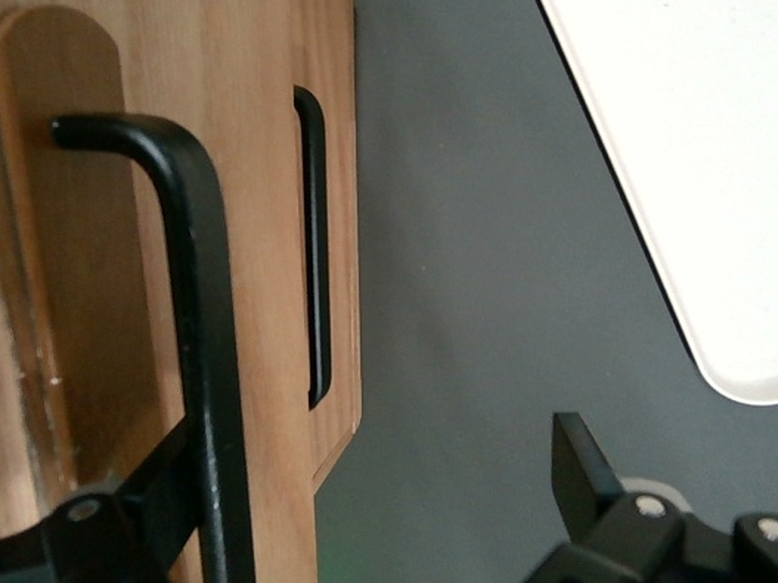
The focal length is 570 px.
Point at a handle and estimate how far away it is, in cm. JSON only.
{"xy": [307, 104], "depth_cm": 26.5}
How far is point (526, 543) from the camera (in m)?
0.439
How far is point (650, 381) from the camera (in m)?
0.379
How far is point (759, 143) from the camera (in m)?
0.324
